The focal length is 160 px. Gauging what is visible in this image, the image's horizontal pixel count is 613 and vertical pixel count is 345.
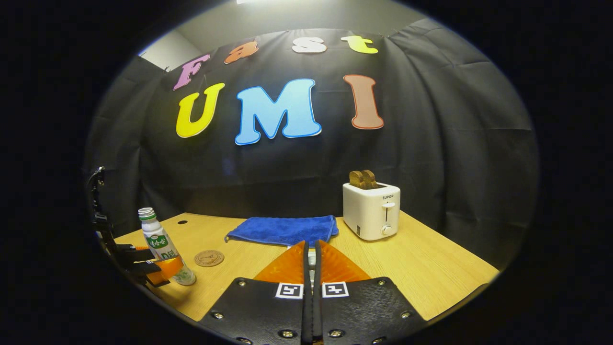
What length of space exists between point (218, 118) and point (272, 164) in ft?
1.257

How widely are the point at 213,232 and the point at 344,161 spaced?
613 mm

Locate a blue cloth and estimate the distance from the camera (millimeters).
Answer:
[285, 230], 450 millimeters

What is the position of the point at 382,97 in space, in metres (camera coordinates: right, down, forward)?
(0.359, -0.436, 0.577)

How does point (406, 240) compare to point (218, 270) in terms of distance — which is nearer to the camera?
point (218, 270)

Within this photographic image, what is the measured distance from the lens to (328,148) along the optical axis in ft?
1.959

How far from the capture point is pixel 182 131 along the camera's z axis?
57.6 cm

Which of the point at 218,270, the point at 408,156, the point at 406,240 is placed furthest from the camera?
the point at 408,156

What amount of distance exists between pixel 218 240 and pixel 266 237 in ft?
0.599

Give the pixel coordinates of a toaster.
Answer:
(371,211)

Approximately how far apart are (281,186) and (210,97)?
0.642m

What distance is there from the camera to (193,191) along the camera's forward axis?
624 mm

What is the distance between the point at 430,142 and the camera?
481 millimetres

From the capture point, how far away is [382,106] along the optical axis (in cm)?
58.1

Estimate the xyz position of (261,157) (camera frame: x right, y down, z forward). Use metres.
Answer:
(-0.192, -0.094, 0.605)

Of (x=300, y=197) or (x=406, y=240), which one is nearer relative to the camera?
(x=406, y=240)

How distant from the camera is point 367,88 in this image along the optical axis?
0.570 metres

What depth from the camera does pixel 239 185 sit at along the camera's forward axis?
2.032ft

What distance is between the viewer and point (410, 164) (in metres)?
0.568

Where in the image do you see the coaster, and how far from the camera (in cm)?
(209,258), 29.8 cm
